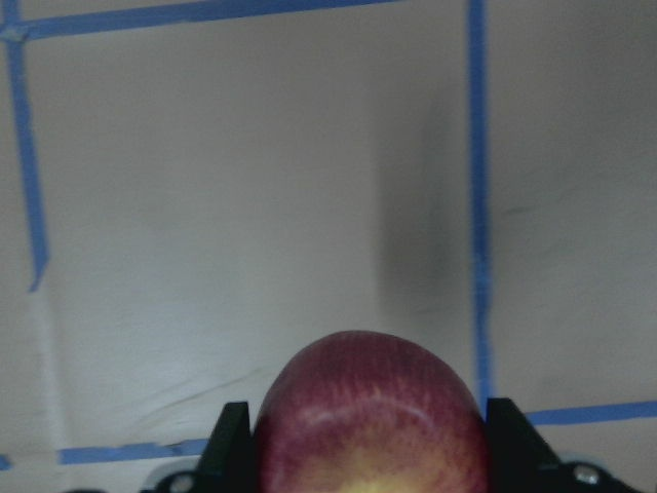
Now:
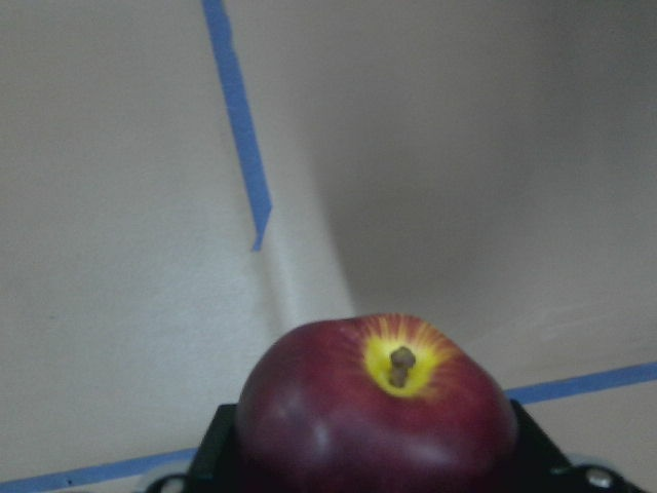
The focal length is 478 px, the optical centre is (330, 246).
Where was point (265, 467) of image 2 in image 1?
moved
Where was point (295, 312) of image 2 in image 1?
[121, 337]
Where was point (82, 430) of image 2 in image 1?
out of view
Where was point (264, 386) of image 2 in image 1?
moved
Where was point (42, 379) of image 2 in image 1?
out of view
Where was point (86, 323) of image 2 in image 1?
out of view
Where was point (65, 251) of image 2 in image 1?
out of view
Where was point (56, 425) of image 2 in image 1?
out of view
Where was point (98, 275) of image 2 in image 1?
out of view
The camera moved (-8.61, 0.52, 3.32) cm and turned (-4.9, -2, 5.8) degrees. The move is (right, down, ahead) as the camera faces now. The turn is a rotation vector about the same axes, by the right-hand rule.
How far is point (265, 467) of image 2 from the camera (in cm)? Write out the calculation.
Same point in image 1: it moved, so can't triangulate
Depth by eye: about 11.8 cm
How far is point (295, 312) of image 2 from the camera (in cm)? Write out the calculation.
Same point in image 1: (121, 337)
Lens distortion: small
With the camera's turn undone = (121, 337) rotated by (4.9, 2, -5.8) degrees = (151, 313)
Disparity in x = 151 - 295 = -144 px
Pixels from centre = 151 - 330 = -179 px
Depth = (focal length * move right - pixels from centre * move ahead) / disparity = (478 * (-8.61) - (-179) * 3.32) / (-144) = (-4115.58 - (-594.28)) / (-144) = -3521.3 / (-144) = 24.5 cm
